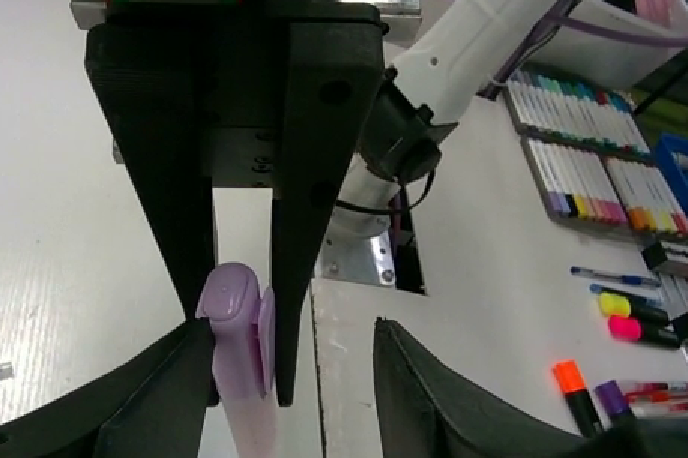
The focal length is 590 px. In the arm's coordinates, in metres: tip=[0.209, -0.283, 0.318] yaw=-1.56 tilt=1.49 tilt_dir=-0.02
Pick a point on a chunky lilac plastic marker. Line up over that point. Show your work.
Chunky lilac plastic marker: pixel (233, 304)
Going straight down, the gripper lands at: (238, 404)
Offset right in the image ≈ -0.013 m
Offset up in the image ≈ 0.007 m
Image right, in the arm's axes = (cos(yaw), sin(yaw)) = (cos(-1.56), sin(-1.56)) = (0.011, -1.000)
Image up, in the arm's axes = (-sin(yaw), cos(yaw)) = (1.000, 0.011)
Move = offset right · image right + offset up · image up = -0.013 · (0.011, -1.000) + 0.007 · (1.000, 0.011) = (0.007, 0.013) m
Goal = tip + move = (0.209, -0.283) + (0.007, 0.013) = (0.216, -0.270) m
Length of the move = √(0.007² + 0.013²) = 0.015 m
Lined up to begin with (within 0.02 m)? 0.015 < 0.02, so yes
